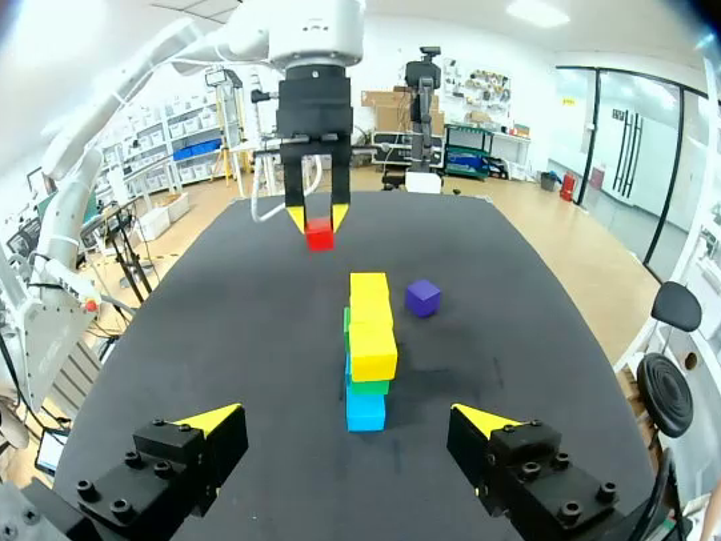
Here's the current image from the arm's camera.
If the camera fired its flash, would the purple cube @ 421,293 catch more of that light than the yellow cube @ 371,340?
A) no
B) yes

A) no

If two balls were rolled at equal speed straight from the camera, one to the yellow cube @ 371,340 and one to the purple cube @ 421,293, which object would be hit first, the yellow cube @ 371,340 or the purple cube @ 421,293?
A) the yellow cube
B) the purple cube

A) the yellow cube

